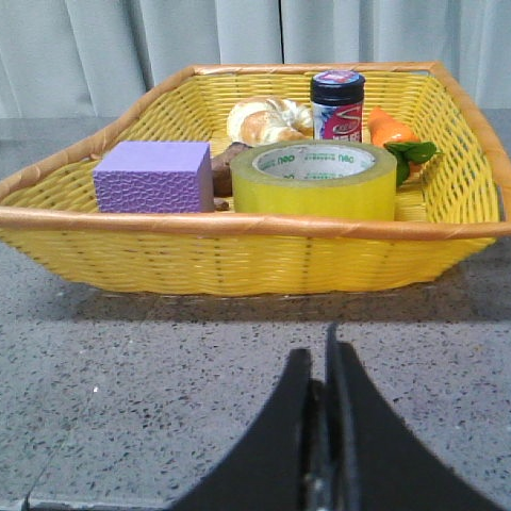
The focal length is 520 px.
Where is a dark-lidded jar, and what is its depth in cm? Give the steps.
Position in the image: (336, 106)
Opposite edges: (313, 105), (362, 105)
Span in pixels = 362 − 313 = 49 px
Real span ≈ 4.3 cm
Distance = focal length × real span ÷ span in pixels = 520 × 4.3 ÷ 49 = 45.6 cm
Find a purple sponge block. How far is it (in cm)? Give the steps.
Position in the image: (153, 177)
Opposite edges: (93, 177), (212, 177)
Span in pixels = 212 − 93 = 119 px
Real span ≈ 7.2 cm
Distance = focal length × real span ÷ span in pixels = 520 × 7.2 ÷ 119 = 31.5 cm
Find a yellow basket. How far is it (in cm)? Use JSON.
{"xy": [243, 250], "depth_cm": 26.5}
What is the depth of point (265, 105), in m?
0.505
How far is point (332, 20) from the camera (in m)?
0.701
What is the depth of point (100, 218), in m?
0.253
